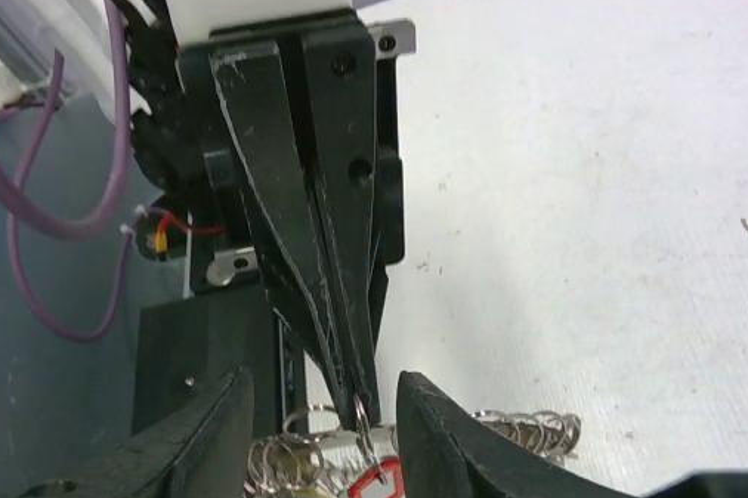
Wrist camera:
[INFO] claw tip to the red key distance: 0.08 m.
